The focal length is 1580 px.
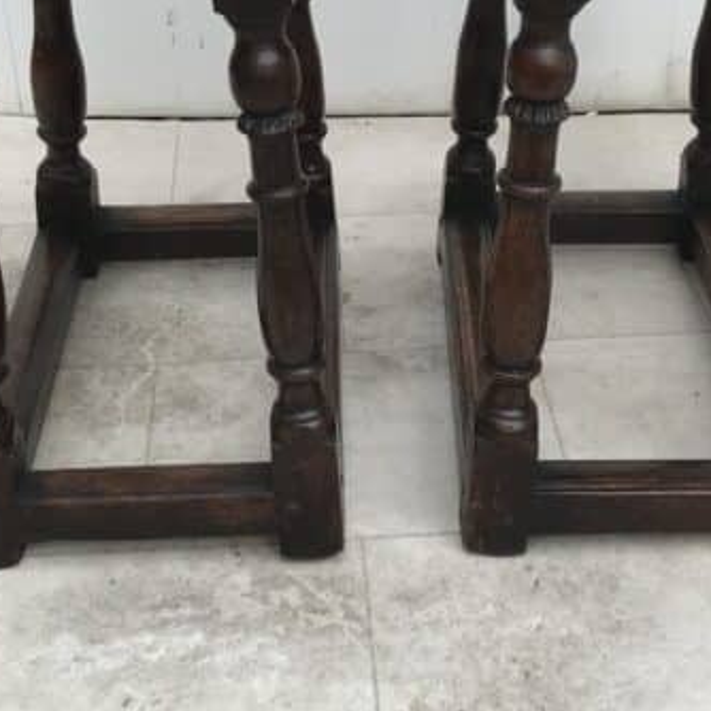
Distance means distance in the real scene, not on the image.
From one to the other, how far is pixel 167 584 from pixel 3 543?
0.17m

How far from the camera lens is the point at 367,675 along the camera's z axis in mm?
1439

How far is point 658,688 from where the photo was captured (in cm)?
142

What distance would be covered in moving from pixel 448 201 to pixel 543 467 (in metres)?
0.55

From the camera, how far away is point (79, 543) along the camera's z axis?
161cm

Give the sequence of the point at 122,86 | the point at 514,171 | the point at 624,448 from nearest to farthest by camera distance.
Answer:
1. the point at 514,171
2. the point at 624,448
3. the point at 122,86

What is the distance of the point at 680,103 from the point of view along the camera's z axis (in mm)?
2531

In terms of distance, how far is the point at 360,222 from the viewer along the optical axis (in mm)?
2209

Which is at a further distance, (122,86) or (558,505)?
(122,86)

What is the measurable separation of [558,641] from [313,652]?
227 mm

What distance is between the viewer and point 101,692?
143 centimetres

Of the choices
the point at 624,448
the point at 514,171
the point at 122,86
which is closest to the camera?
the point at 514,171

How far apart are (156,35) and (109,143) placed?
0.61 ft

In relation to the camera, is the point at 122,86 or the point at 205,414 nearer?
the point at 205,414

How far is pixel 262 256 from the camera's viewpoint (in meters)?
1.44

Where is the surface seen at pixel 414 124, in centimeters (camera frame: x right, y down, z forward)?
(9, -37, 251)

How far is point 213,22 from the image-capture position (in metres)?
2.46

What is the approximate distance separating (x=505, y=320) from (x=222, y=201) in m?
0.89

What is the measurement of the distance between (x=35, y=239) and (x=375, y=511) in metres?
0.67

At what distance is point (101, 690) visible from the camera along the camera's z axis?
1.43 m

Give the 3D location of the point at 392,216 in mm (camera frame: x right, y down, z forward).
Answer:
(53, -197, 2228)

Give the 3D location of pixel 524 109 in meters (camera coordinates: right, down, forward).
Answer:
(0.15, -0.21, 1.36)
